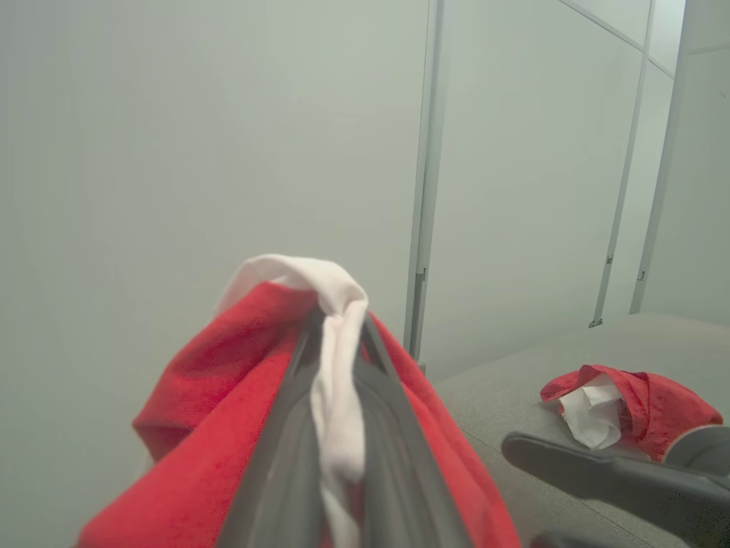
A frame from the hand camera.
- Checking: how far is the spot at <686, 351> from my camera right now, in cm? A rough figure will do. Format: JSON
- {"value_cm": 79}
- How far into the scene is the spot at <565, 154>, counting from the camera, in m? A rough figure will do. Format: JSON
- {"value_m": 1.20}
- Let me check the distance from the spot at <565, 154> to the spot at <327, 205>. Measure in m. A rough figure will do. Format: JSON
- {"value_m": 0.87}
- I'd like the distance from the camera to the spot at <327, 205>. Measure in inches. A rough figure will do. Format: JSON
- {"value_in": 30}
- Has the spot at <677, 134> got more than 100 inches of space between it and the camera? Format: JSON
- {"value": false}
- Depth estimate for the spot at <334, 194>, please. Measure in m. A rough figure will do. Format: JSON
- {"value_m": 0.76}
